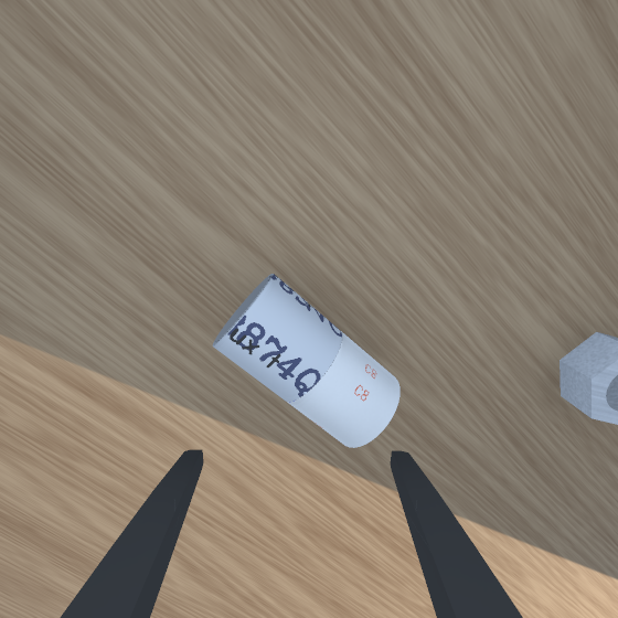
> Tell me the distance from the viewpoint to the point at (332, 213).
~0.100 meters
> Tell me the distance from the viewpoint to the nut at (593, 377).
~0.105 meters
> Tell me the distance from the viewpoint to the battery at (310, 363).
~0.086 meters
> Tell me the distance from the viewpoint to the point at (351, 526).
~0.137 meters
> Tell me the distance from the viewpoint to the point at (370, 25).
~0.086 meters
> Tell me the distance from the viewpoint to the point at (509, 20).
~0.087 meters
